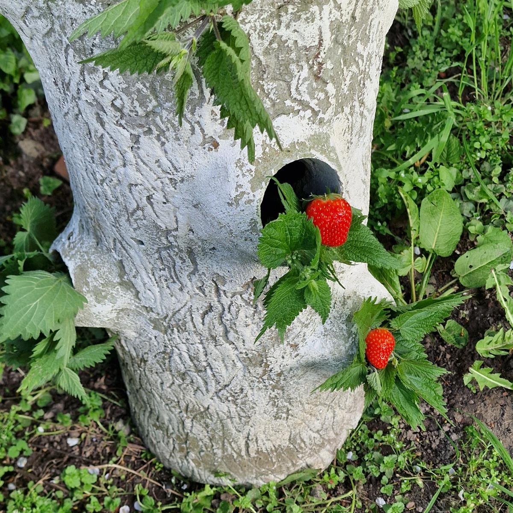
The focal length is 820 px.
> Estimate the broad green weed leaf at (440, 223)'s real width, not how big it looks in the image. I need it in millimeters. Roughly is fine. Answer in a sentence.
The broad green weed leaf at (440, 223) has a width of 45 millimetres.
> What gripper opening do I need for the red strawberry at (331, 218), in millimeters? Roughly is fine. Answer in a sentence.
The true width of the red strawberry at (331, 218) is 36 millimetres.
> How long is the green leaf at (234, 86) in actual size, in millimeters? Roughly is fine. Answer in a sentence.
The length of the green leaf at (234, 86) is about 86 millimetres.
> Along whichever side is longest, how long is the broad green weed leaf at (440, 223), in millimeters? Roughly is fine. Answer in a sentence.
Measured end to end, the broad green weed leaf at (440, 223) is approximately 69 millimetres.
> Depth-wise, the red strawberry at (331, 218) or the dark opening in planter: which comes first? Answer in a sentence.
The red strawberry at (331, 218) and the dark opening in planter differ in depth, and the closer of them is the red strawberry.
